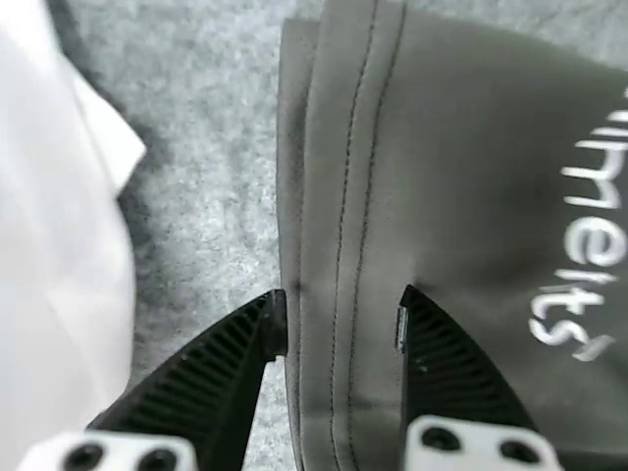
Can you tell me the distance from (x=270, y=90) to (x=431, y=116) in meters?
0.040

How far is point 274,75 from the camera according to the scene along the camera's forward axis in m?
0.112

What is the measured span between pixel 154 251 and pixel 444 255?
84 mm

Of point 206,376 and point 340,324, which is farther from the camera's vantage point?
point 340,324

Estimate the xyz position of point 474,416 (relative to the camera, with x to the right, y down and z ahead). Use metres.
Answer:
(0.030, 0.032, 0.079)

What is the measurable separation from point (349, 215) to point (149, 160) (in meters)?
0.056

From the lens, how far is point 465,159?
0.365 feet

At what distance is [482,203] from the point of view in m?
0.116

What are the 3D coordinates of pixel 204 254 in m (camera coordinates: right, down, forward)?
(-0.029, 0.007, 0.135)

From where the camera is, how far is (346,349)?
5.36 inches

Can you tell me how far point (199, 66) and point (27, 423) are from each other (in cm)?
14.2

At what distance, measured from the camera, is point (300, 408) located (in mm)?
148

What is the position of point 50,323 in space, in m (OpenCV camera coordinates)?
(-0.078, 0.028, 0.141)

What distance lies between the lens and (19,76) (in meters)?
0.107

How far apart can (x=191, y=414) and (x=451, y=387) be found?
0.050 m

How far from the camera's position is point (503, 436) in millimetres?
74

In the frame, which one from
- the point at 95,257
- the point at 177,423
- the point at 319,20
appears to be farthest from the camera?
the point at 95,257

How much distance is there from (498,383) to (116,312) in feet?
0.351

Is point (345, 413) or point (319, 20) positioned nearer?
point (319, 20)

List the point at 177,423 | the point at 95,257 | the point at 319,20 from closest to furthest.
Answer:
1. the point at 177,423
2. the point at 319,20
3. the point at 95,257

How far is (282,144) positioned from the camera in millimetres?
117

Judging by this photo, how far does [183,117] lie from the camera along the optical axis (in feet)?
0.382
